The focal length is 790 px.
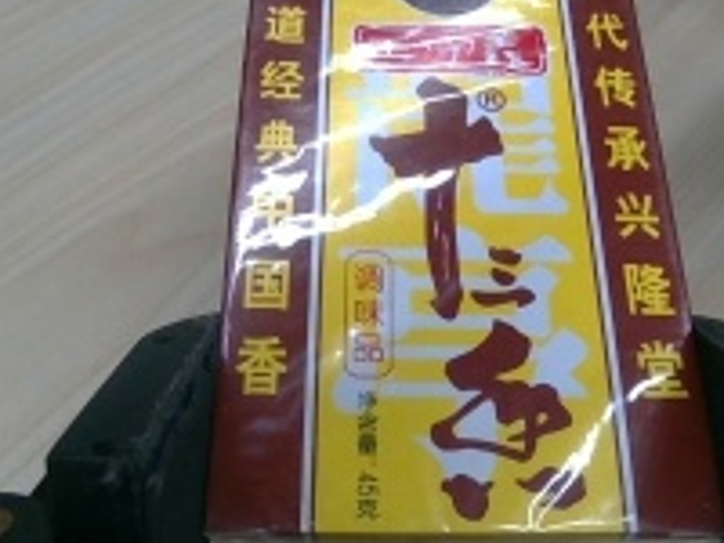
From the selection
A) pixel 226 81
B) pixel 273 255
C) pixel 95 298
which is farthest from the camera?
pixel 226 81

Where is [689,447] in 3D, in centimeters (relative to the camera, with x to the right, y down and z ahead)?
(3.3, 1.8, 7.8)

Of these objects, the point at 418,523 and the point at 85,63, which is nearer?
the point at 418,523

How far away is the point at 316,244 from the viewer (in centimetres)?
8.8

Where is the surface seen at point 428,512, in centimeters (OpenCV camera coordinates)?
(0.7, 2.3, 7.5)

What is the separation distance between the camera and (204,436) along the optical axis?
0.077 metres

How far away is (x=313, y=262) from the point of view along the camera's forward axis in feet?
0.284

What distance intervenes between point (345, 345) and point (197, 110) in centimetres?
16.9

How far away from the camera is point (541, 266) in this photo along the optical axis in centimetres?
8.6

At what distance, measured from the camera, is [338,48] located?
0.101 meters

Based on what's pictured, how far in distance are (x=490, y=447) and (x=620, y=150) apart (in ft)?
0.131

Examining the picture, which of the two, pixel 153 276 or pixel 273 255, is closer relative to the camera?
pixel 273 255

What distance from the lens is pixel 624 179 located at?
0.300 feet

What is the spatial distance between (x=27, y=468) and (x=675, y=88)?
7.94 inches

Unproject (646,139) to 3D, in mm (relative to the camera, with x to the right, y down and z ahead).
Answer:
(34, -16, 94)

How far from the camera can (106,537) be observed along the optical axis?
6.5 cm

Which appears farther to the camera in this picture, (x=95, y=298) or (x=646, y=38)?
(x=646, y=38)

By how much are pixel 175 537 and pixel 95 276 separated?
14.3 cm

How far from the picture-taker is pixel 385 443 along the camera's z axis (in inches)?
3.05

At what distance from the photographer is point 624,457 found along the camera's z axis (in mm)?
77

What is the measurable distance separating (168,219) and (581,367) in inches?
5.98

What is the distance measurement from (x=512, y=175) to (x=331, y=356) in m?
0.030

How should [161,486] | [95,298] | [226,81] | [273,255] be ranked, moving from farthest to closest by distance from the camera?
1. [226,81]
2. [95,298]
3. [273,255]
4. [161,486]
